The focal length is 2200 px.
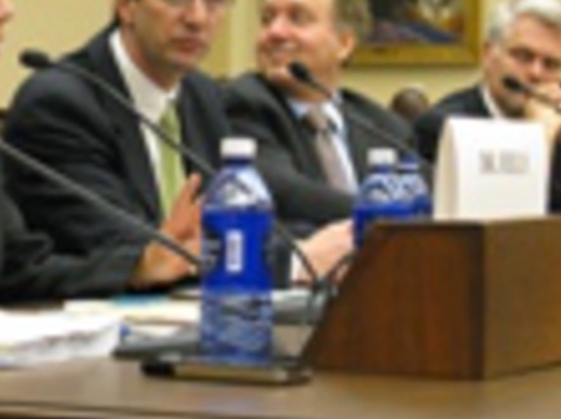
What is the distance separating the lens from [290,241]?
270cm

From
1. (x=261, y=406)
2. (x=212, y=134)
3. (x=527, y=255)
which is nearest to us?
(x=261, y=406)

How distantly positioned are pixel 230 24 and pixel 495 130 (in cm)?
883

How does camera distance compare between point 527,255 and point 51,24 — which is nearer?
point 527,255

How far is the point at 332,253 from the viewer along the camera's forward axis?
12.6 ft

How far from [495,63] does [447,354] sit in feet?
14.4

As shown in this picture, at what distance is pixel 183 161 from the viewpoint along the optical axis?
462cm

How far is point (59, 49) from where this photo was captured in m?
10.6

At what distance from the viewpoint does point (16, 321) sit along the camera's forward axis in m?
2.55

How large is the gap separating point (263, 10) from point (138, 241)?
1.75 metres

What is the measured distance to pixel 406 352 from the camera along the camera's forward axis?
231 cm

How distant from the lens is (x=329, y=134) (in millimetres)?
5393

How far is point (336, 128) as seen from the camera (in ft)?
17.8

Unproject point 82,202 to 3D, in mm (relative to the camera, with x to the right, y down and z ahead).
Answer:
(-376, -12, 4168)

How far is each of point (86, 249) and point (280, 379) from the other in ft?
6.55

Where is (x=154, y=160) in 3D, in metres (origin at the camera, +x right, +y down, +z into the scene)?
(-0.26, -0.10, 4.52)

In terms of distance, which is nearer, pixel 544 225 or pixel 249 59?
pixel 544 225

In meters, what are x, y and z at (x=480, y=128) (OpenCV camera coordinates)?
(0.24, -0.10, 2.63)

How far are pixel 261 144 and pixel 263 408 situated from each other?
315 cm

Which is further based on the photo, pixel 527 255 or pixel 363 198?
pixel 363 198

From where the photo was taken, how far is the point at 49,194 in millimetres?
4214

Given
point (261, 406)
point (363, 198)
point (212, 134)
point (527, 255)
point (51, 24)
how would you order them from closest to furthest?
point (261, 406) < point (527, 255) < point (363, 198) < point (212, 134) < point (51, 24)

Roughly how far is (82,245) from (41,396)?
209cm
